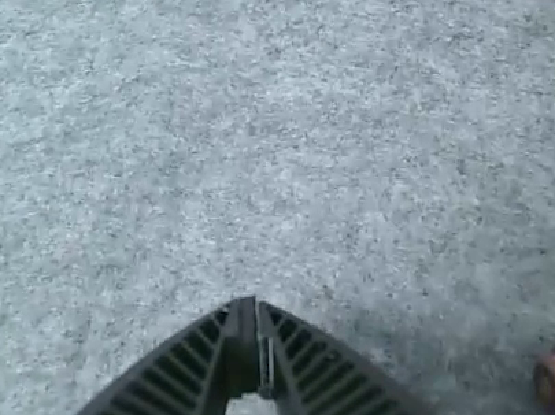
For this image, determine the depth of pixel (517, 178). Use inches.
8.1 in
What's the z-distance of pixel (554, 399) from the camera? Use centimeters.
15.9 cm
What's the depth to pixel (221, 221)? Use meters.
0.206 m
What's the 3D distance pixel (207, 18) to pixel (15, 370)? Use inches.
6.0 in
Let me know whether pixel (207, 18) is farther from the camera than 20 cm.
yes
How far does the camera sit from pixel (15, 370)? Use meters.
0.187 m
